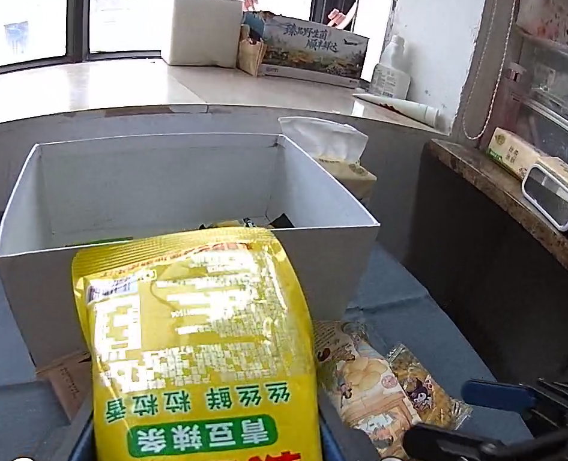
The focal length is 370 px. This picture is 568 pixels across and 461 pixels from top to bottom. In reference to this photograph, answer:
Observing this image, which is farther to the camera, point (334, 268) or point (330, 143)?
point (330, 143)

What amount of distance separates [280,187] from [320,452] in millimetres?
389

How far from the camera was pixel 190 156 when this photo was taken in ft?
1.346

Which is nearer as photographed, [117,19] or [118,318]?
[118,318]

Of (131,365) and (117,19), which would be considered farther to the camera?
(117,19)

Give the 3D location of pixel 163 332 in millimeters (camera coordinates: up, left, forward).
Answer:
(-29, 34, 98)

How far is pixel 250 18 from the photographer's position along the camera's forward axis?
786mm

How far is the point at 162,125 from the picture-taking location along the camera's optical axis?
18.67 inches

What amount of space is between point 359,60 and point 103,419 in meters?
1.010

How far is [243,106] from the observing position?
521mm

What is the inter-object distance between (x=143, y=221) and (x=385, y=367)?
12.61 inches

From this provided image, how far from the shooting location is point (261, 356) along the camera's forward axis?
0.322ft

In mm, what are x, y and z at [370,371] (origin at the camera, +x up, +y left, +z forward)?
(-94, -64, 240)

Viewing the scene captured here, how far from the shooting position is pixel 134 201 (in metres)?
0.406

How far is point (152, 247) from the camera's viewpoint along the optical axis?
0.422 ft

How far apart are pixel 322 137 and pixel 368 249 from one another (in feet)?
0.777

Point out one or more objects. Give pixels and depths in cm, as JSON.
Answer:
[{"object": "white box", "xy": [341, 266], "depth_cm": 30.7}, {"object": "yellow snack bag", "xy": [197, 380], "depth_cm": 8.8}]

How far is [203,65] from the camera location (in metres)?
0.811
